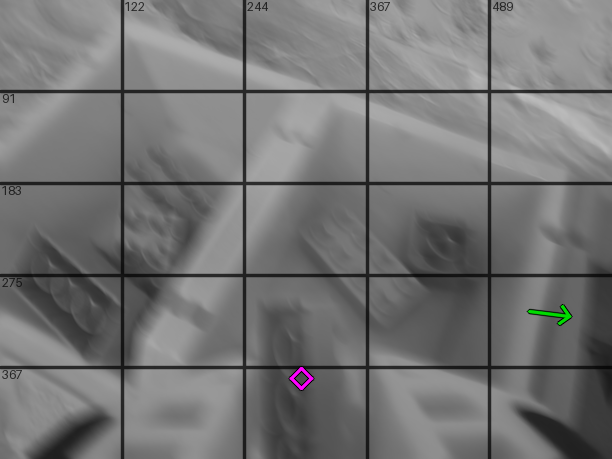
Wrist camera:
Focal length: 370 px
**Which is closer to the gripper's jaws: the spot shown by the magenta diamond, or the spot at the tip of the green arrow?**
closer: the spot shown by the magenta diamond

